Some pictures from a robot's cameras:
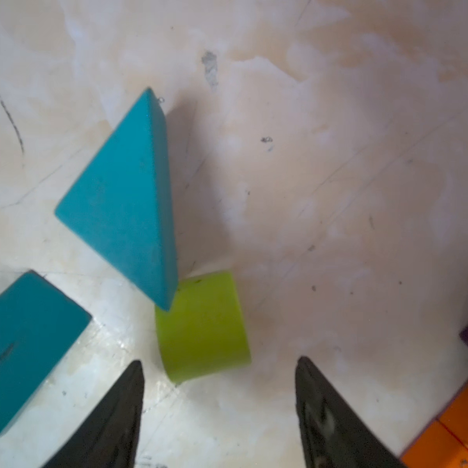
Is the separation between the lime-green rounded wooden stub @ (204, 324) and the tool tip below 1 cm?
No
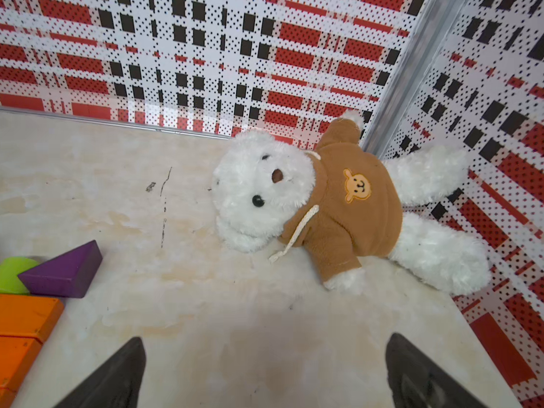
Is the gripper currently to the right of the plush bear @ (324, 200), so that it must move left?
No
